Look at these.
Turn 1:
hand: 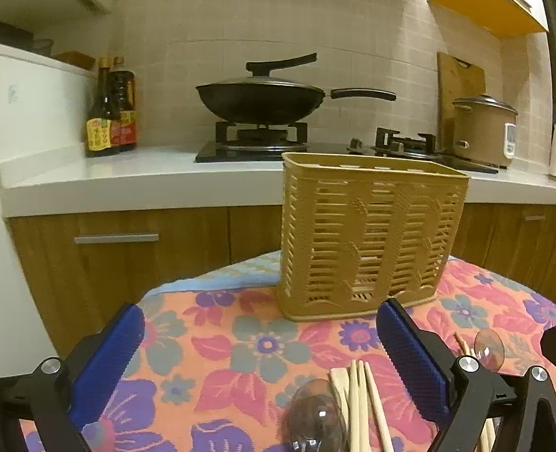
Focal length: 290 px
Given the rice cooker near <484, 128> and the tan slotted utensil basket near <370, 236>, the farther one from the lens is the rice cooker.
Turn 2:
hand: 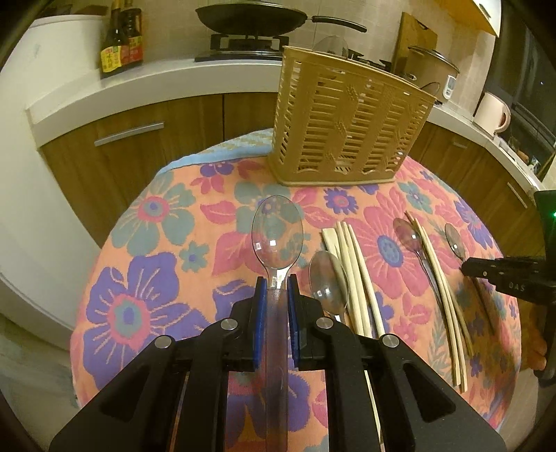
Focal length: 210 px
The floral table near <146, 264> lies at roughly 6 inches from the camera.
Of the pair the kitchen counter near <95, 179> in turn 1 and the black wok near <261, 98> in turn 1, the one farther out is the black wok.
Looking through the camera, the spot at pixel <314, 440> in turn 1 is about 5 inches away.
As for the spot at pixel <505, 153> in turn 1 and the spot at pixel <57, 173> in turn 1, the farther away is the spot at pixel <505, 153> in turn 1.
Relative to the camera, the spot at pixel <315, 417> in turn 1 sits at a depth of 6 inches.
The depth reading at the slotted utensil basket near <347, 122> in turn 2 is 7 inches.
